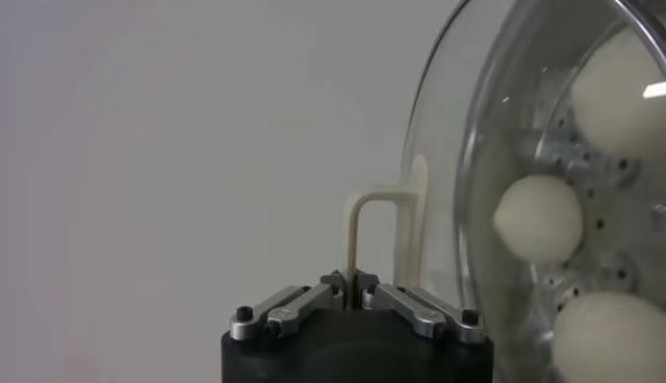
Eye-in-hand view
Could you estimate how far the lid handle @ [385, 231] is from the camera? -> 478 mm
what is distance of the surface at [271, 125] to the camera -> 455 mm
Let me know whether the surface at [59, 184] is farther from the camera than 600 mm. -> no
